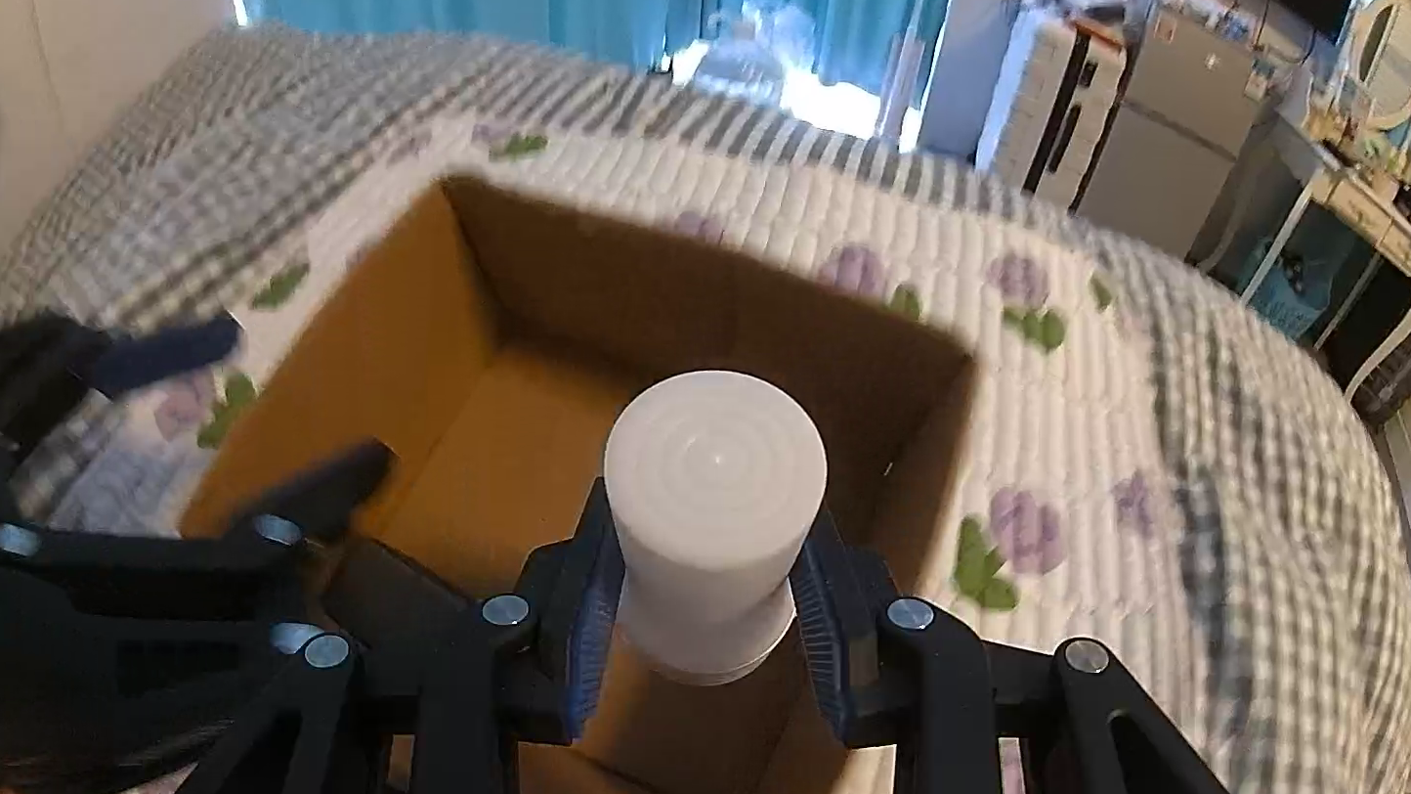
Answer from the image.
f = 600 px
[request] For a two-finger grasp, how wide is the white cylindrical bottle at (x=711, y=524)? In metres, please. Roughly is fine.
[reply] 0.03 metres.
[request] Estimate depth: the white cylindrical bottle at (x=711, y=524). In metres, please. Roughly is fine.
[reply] 0.09 metres.
